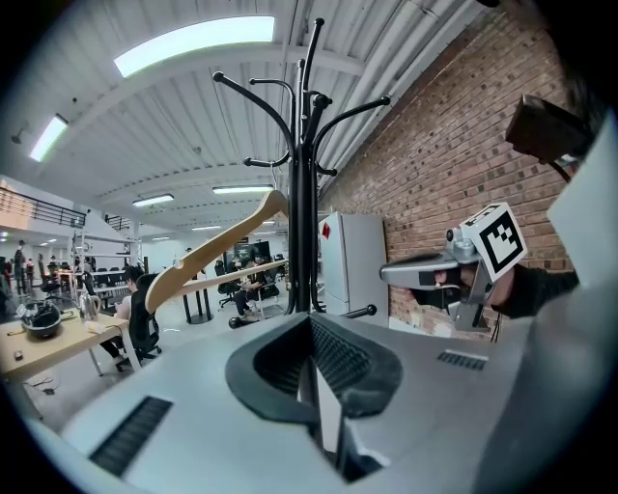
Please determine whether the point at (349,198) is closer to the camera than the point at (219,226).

yes

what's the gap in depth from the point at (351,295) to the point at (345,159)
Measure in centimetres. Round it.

approximately 75 cm

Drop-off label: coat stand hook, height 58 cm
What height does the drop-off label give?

58 cm

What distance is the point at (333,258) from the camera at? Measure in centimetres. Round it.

approximately 147 cm

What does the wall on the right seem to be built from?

Bricks

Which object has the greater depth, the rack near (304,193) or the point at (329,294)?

the point at (329,294)

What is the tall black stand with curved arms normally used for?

Hanging coats and hats

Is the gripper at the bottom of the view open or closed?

The gripper looks open, with a gap between its jaws.

